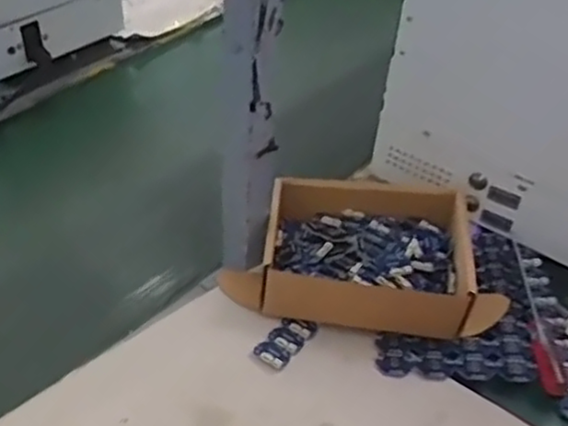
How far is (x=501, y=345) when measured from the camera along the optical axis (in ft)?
1.879

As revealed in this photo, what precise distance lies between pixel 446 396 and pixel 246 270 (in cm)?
19.7

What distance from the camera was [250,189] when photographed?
1.893 ft

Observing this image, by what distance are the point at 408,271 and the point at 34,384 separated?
1.682 feet

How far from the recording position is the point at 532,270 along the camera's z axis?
25.15 inches

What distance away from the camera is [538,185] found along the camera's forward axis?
64.4 centimetres

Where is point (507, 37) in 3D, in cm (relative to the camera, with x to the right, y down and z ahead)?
(17.2, -13.4, 60.3)

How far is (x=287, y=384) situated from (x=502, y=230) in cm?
27.4

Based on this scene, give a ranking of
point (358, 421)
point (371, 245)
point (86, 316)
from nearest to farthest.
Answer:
1. point (358, 421)
2. point (371, 245)
3. point (86, 316)

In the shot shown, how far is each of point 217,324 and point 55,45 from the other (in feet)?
1.734

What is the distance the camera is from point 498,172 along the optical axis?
65.8 centimetres

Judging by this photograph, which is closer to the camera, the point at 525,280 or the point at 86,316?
the point at 525,280

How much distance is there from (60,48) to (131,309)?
0.361 meters

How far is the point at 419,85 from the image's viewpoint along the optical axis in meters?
0.667

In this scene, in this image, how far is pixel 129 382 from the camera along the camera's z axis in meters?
0.506

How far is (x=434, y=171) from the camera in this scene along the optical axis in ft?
2.277

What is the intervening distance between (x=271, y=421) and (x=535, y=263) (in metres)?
0.289

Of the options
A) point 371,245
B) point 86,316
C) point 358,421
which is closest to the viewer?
point 358,421

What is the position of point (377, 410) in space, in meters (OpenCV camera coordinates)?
(0.070, 0.150, 0.518)

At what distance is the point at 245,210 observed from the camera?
0.574 meters

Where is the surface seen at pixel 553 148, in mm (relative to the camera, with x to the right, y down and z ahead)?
(218, -49, 620)

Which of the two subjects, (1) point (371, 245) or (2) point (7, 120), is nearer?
(1) point (371, 245)

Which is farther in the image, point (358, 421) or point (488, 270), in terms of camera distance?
point (488, 270)
